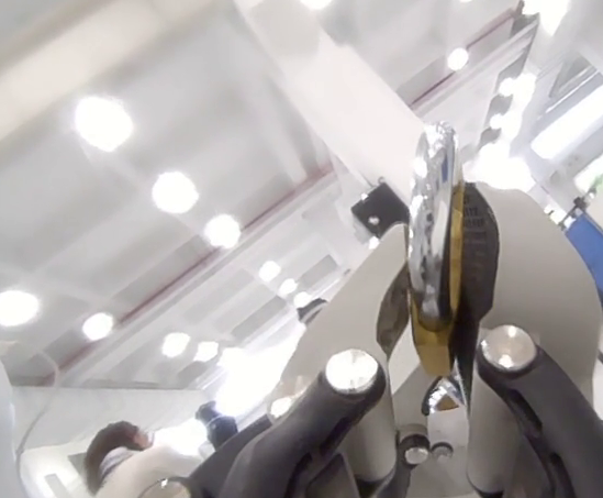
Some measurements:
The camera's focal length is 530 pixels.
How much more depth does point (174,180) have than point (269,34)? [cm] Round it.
Point (174,180) is 185 cm farther back.
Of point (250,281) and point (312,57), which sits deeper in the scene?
Point (250,281), I'd say.
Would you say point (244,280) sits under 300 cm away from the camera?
no
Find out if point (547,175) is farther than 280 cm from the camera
yes
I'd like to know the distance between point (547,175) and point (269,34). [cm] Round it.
About 471 cm apart.
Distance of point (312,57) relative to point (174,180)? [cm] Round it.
Looks like 211 cm.
